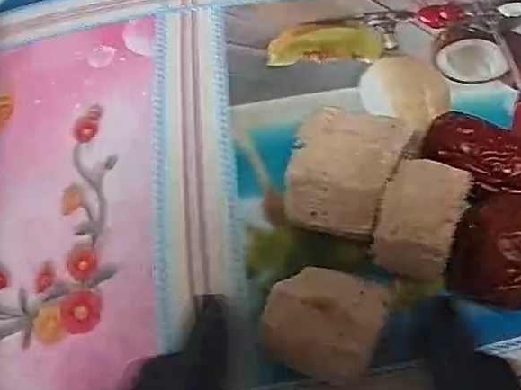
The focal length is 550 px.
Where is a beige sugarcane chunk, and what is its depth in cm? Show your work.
Pixel: (347, 154)
Endpoints: (327, 232), (365, 114)
Size in pixels = sqrt((365 - 327)^2 + (232 - 114)^2) = 124 px
Real size ≈ 2.8 cm
Distance = focal length * real size / size in pixels = 550 * 2.8 / 124 = 12.4 cm
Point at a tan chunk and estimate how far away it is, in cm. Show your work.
Pixel: (322, 320)
Endpoints: (266, 304), (377, 341)
Size in pixels = sqrt((377 - 266)^2 + (341 - 304)^2) = 117 px
Real size ≈ 2.3 cm
Distance = focal length * real size / size in pixels = 550 * 2.3 / 117 = 10.8 cm
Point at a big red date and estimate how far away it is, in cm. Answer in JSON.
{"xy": [498, 157], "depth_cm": 13.2}
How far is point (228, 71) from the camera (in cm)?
17.0
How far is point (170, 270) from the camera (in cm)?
13.4
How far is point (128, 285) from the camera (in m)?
0.131
